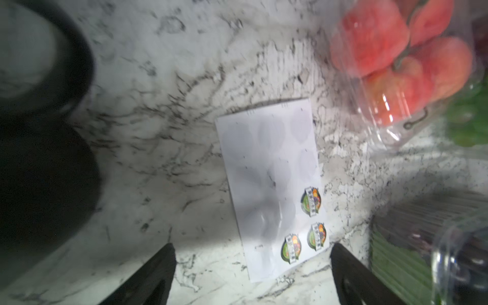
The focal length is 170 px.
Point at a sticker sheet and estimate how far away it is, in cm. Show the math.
Location: (267, 137)
Opposite edges: (261, 107), (295, 265)
Apparent size = sqrt((295 - 261)^2 + (265 - 107)^2) = 162 px
True size: about 12.0 cm
Depth = focal length * true size / apparent size = 170 * 12.0 / 162 = 12.6 cm
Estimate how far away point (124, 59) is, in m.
0.095
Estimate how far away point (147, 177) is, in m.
0.104
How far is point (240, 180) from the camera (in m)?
0.120
